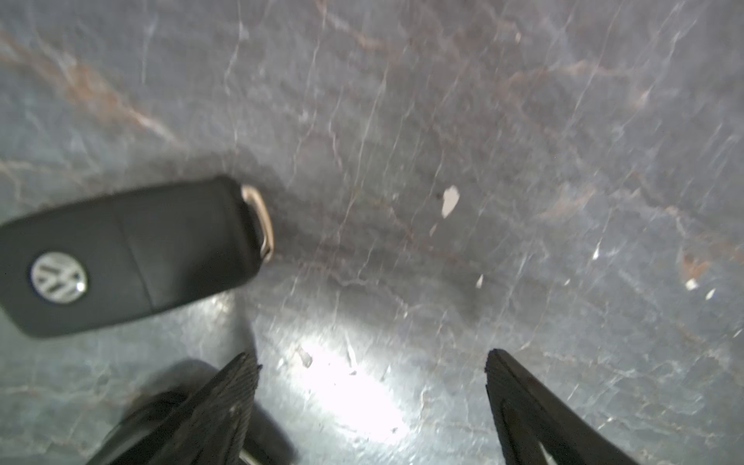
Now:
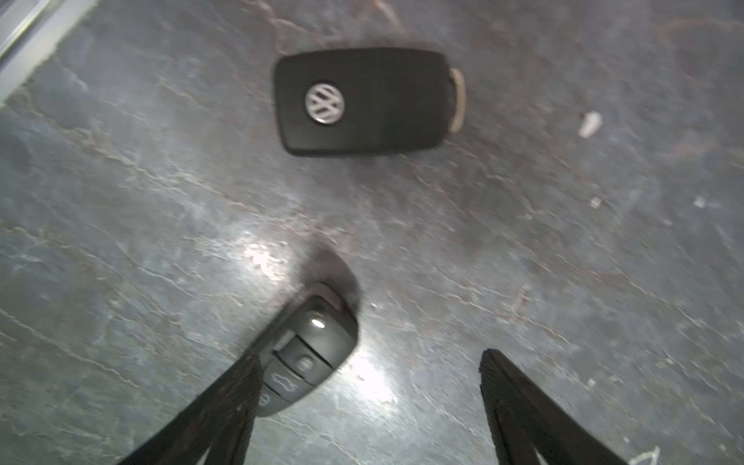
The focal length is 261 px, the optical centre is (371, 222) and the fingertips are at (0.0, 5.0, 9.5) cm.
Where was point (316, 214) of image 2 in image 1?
[132, 375]
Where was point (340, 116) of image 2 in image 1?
[84, 289]
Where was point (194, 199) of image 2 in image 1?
out of view
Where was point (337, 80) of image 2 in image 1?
[68, 246]
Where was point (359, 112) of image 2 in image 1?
[111, 279]
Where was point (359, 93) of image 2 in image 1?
[103, 256]
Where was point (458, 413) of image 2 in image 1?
out of view
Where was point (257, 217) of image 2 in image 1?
[53, 399]
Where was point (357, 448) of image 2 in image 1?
out of view
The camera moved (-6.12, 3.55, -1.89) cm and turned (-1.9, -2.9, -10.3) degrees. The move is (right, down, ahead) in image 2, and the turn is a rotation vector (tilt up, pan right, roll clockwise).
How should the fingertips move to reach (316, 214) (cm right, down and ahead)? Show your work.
Same point in image 1: (132, 375)
Lens distortion: small
Corrected for the turn = (132, 375) rotated by (1.9, 2.9, 10.3) degrees = (138, 316)
Shift in x = 138 − 316 = -178 px
Pixels from centre = 138 − 371 = -233 px
Depth = (focal length × move right − pixels from centre × move ahead) ÷ shift = (261 × (-6.12) − (-233) × (-1.89)) ÷ (-178) = (-1597.32 − 440.37) ÷ (-178) = -2037.69 ÷ (-178) = 11.4 cm
Right of the camera = (x − centre x) × depth ÷ focal length = (316 − 371) × 11.4 ÷ 261 = -2.4 cm
Down from the camera = (y − centre y) × depth ÷ focal length = (214 − 222) × 11.4 ÷ 261 = -0.3 cm
Offset = (right, down, depth) − fingertips = (-2.4, -0.3, 11.4) − (0.0, 5.0, 9.5) = (-2.4, -5.3, 1.9) cm
Between the fingers? no
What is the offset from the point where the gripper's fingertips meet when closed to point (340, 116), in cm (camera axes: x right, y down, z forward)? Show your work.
Same point in image 1: (84, 289)
Lens distortion: small
Corrected for the turn = (84, 289) rotated by (1.9, 2.9, 10.3) degrees = (107, 229)
Shift in x = 107 − 340 = -233 px
Pixels from centre = 107 − 371 = -264 px
Depth = (focal length × move right − pixels from centre × move ahead) ÷ shift = (261 × (-6.12) − (-264) × (-1.89)) ÷ (-233) = (-1597.32 − 498.96) ÷ (-233) = -2096.28 ÷ (-233) = 9.0 cm
Right of the camera ≈ -1.1 cm
Down from the camera ≈ -3.4 cm
Offset = (right, down, depth) − fingertips = (-1.1, -3.4, 9.0) − (0.0, 5.0, 9.5) = (-1.1, -8.4, -0.5) cm
Between the fingers? no
